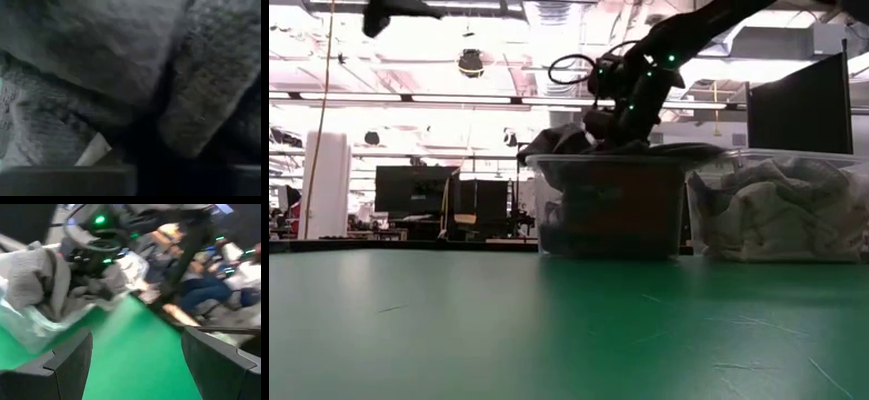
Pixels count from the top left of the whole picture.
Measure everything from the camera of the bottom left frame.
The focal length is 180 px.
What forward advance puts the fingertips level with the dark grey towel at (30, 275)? 0.228 m
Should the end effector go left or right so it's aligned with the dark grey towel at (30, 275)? left
